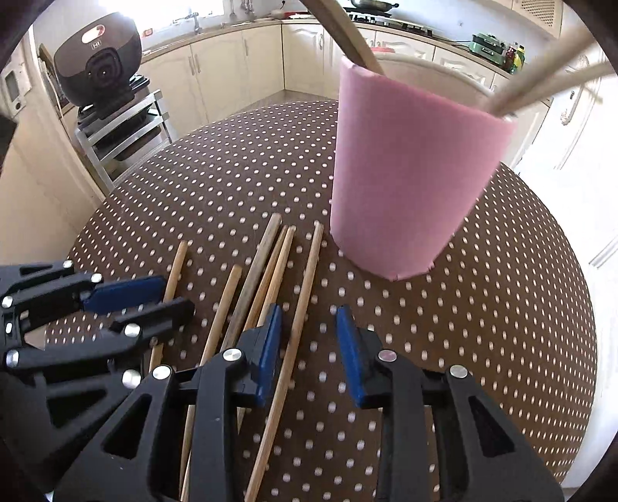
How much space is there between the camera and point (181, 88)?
102.0cm

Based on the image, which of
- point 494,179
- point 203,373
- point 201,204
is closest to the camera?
point 203,373

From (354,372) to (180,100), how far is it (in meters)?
1.578

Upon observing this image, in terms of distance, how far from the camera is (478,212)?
0.162 m

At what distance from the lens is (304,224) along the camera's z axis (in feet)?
0.505

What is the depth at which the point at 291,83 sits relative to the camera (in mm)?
1693

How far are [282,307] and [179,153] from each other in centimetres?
19.9

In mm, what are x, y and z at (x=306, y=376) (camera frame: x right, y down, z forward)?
(-1, 59, 105)

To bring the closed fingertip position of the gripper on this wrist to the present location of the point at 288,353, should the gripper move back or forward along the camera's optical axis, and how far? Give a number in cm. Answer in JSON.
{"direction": "back", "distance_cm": 2.1}

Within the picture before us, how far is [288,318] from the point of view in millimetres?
122

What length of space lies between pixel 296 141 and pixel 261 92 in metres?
1.848

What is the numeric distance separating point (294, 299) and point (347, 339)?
0.138ft

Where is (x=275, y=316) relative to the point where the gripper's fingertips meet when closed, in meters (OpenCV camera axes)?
(-0.016, -0.008, -0.023)

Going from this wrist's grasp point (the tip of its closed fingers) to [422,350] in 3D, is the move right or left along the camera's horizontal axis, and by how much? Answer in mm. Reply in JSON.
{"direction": "right", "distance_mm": 60}

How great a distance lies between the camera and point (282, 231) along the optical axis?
15.0cm

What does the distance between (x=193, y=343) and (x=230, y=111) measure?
1793 mm

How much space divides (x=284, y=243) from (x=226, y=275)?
3.9 centimetres

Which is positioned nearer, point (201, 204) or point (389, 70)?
point (389, 70)

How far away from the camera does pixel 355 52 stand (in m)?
0.061

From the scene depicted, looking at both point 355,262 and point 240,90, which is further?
point 240,90

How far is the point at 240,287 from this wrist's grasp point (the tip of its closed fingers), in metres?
0.043

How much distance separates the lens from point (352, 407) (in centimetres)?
9.6

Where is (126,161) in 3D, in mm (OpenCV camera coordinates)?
(-586, -296, 566)

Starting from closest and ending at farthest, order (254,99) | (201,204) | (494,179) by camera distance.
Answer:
(201,204) < (494,179) < (254,99)

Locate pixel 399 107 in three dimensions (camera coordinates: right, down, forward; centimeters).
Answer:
(2.9, -4.5, 6.1)

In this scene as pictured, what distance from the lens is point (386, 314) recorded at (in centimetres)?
12.1

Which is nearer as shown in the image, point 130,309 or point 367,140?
point 367,140
